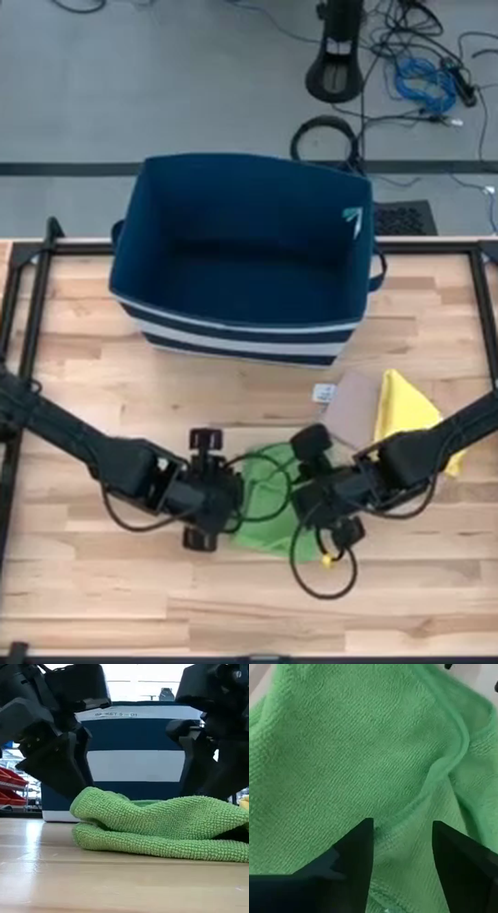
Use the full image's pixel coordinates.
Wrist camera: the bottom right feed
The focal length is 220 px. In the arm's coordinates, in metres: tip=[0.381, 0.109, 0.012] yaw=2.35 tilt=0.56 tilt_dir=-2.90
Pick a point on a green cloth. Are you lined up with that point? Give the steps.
Green cloth: pixel (347, 768)
Spot straight below the gripper: (396, 826)
Error right in the picture ≈ -0.024 m
Error up in the picture ≈ 0.032 m
Picture right, in the arm's axes = (cos(yaw), sin(yaw)) = (cos(2.35), sin(2.35)) = (-0.703, 0.711)
Picture up, in the arm's axes = (-sin(yaw), cos(yaw)) = (-0.711, -0.703)
Move = error right × picture right + error up × picture up = -0.024 × (-0.703, 0.711) + 0.032 × (-0.711, -0.703) = (-0.006, -0.040) m
New position = tip + move = (0.381, 0.109) + (-0.006, -0.040) = (0.375, 0.069) m
Length of the move = √((-0.006)² + (-0.040)²) = 0.040 m
Lined up (within 0.02 m)? 0.040 ≥ 0.02, so no
